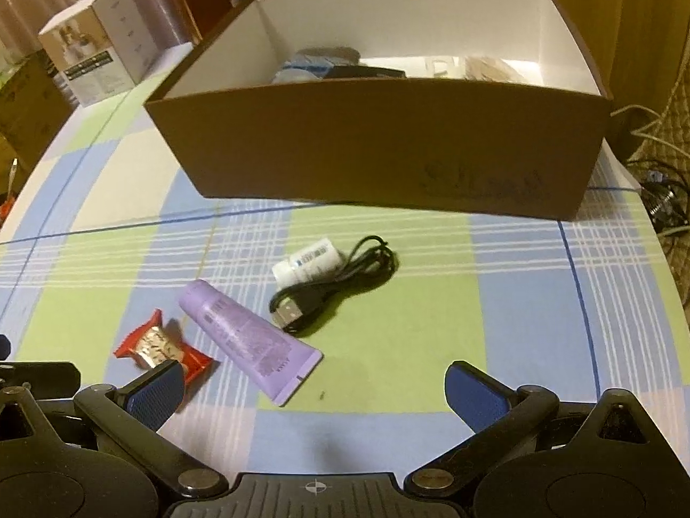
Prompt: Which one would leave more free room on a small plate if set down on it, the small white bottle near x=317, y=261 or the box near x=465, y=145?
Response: The small white bottle.

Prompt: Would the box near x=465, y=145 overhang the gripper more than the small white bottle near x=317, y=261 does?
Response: Yes.

